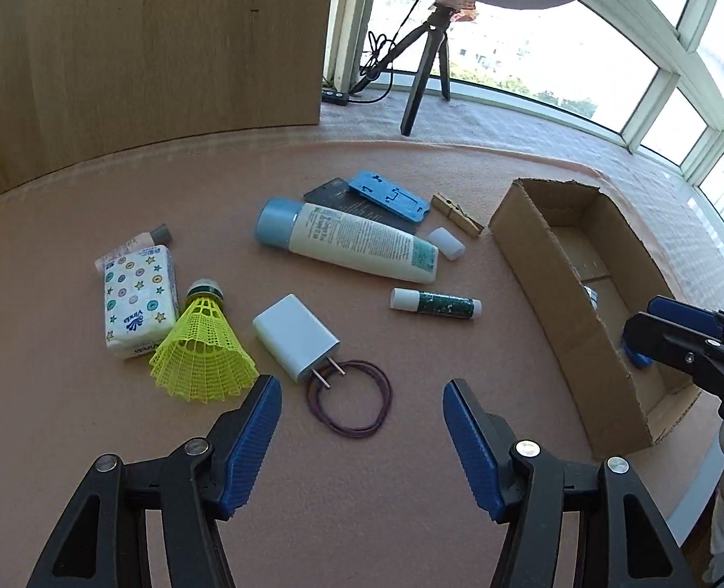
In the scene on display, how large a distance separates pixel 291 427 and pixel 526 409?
170 mm

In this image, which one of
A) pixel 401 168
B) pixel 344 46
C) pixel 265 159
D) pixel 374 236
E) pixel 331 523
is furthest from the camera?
pixel 344 46

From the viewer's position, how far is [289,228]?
23.8 centimetres

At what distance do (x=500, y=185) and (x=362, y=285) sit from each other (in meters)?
0.242

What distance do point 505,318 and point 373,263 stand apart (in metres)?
0.121

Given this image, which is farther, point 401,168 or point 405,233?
point 401,168

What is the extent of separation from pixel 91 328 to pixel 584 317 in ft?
1.236

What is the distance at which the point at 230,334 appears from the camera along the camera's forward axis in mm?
178

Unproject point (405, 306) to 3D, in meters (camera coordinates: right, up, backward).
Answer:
(0.031, -0.009, -0.238)

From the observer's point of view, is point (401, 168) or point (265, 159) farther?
point (401, 168)

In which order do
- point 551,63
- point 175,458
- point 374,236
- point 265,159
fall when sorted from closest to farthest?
point 175,458, point 374,236, point 265,159, point 551,63

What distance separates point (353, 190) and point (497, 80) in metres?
0.492

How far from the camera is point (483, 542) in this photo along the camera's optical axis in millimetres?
159

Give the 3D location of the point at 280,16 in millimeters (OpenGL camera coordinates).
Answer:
(-89, 302, -257)

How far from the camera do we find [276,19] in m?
0.258

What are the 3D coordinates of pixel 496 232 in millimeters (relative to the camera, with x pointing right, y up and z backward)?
(131, 60, -299)

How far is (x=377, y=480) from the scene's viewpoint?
0.178 meters

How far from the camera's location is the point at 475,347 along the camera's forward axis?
23.9cm

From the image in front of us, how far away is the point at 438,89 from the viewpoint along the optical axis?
1.611ft

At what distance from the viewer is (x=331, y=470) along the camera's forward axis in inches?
6.97

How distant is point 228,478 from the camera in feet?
0.216

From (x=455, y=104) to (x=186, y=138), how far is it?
440 mm
